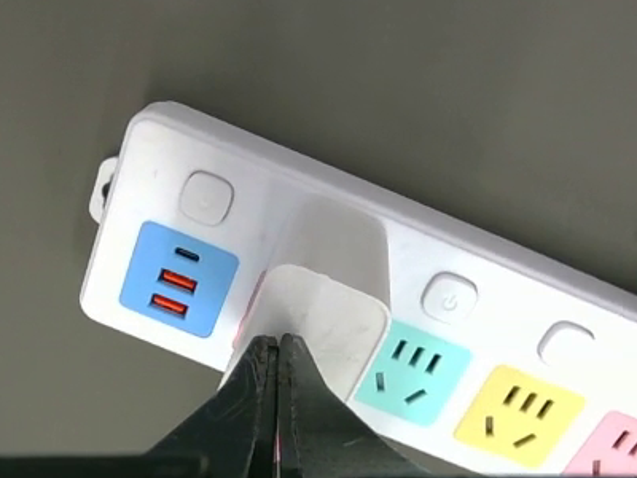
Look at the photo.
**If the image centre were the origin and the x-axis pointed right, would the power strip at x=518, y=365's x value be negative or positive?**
positive

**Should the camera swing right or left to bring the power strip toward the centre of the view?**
right

